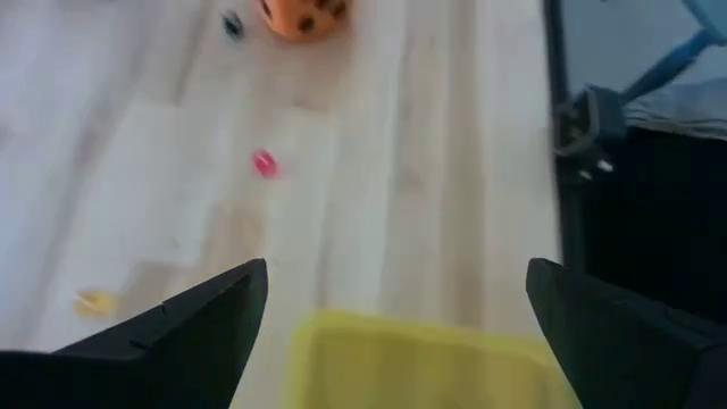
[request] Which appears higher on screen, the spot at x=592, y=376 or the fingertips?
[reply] In the camera image, the fingertips appear higher than the spot at x=592, y=376.
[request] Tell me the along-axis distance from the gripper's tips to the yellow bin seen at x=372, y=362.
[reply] Looks like 4.2 inches.
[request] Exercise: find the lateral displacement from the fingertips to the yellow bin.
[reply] From here, 0.3 inches to the left.
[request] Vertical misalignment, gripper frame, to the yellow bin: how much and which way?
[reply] I'd say 5.2 inches down.
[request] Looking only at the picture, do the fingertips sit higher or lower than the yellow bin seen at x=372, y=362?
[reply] In the picture, the fingertips appear higher than the yellow bin seen at x=372, y=362.
